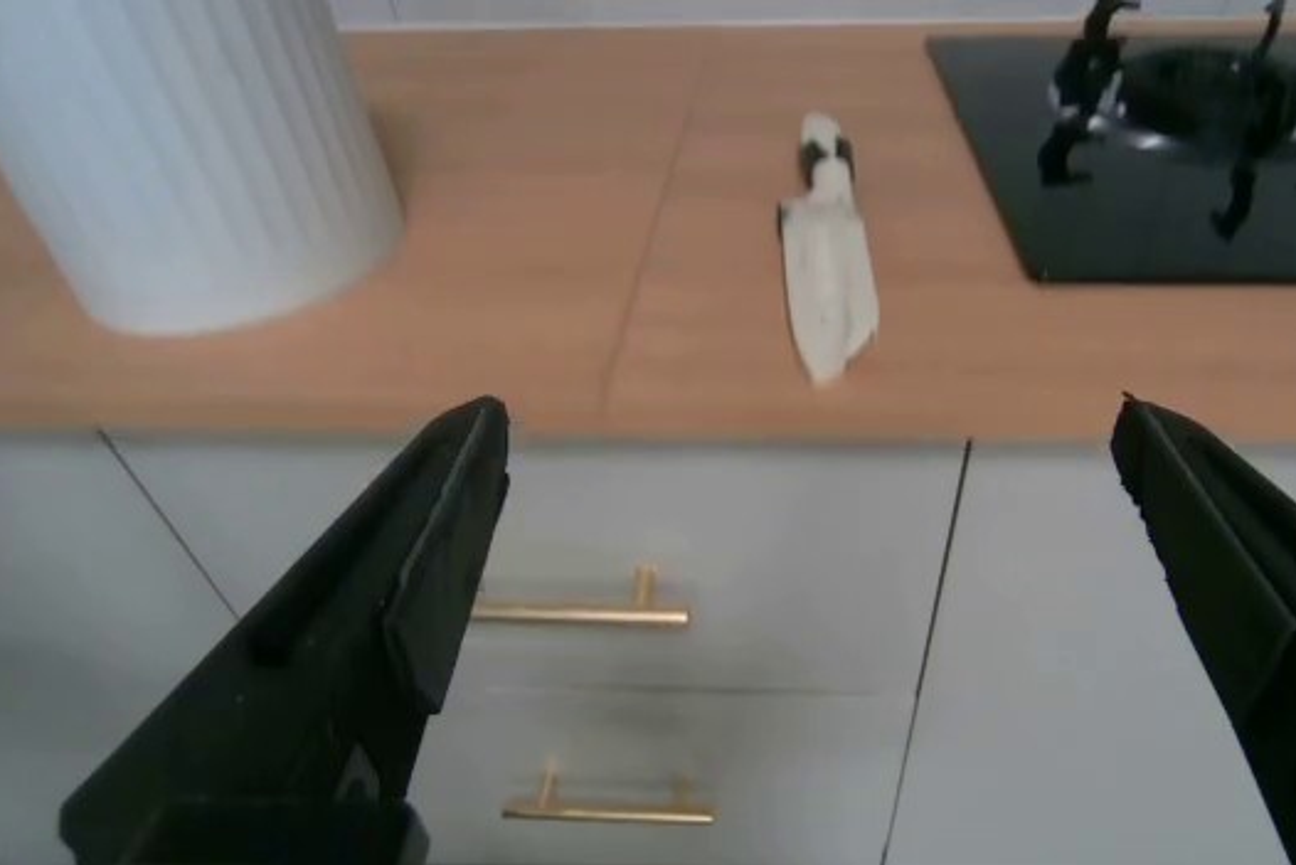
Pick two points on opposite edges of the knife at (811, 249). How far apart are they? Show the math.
Real size ≈ 4.3 cm
Opposite edges: (781, 255), (866, 241)
Size in the image = √((866 − 781)² + (255 − 241)²) = 86 px
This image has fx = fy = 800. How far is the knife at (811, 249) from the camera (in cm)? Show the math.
Depth = focal length × real size ÷ size in the image = 800 × 4.3 ÷ 86 = 40.0 cm
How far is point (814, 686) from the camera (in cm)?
50.0
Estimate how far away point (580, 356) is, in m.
0.348
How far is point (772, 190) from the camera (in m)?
0.468
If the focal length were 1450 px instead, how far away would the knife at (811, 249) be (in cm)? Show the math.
Depth = focal length × real size ÷ size in the image = 1450 × 4.3 ÷ 86 = 72.5 cm
